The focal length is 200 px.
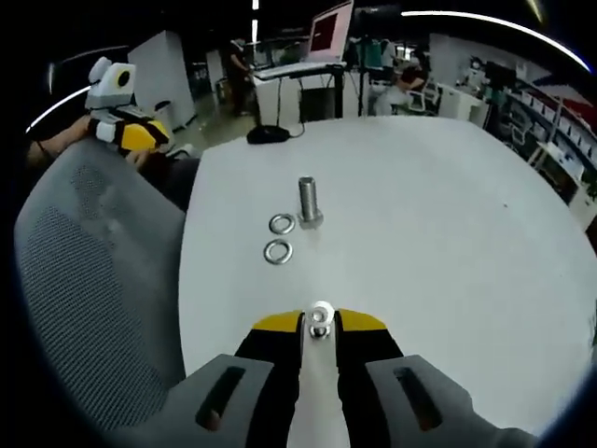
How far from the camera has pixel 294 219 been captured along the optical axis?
27.0cm

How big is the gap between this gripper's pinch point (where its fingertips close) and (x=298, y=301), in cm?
7.4

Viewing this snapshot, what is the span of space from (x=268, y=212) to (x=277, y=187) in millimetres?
60

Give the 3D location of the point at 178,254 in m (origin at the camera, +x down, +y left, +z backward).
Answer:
(0.049, 0.207, -0.253)

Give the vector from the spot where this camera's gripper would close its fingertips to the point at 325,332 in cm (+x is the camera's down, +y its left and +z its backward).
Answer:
(4.6, -0.1, -3.5)

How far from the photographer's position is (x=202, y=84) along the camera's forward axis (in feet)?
10.847

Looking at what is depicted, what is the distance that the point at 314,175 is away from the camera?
340 millimetres

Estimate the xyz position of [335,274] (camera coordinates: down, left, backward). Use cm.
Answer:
(5.7, -2.6, -21.2)

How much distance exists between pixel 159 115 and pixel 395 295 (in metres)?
3.854

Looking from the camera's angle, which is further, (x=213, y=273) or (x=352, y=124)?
(x=352, y=124)

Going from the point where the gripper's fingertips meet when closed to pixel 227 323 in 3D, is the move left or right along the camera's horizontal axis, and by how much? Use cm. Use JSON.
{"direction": "left", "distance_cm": 10.1}

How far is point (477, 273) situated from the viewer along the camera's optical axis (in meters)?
0.188

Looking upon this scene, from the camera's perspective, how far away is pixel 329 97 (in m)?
1.830

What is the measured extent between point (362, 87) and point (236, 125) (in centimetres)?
207.2

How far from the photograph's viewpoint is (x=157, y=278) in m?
0.197

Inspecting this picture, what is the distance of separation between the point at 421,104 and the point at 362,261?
2516mm

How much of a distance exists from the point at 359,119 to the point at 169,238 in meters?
0.596

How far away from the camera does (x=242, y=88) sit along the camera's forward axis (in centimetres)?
280.7

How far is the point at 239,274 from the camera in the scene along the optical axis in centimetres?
21.6

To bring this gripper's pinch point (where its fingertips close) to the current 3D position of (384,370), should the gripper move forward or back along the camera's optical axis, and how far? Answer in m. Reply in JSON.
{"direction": "back", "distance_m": 0.079}

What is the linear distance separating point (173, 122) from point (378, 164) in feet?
13.314

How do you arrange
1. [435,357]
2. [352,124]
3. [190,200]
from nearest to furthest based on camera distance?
1. [435,357]
2. [190,200]
3. [352,124]

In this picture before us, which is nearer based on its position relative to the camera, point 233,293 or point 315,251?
point 233,293

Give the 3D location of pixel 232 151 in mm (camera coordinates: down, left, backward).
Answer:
(-177, 198, -442)

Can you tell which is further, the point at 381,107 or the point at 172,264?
the point at 381,107

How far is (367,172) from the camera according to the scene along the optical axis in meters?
0.343

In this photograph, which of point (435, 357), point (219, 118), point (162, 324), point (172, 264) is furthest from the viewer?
point (219, 118)
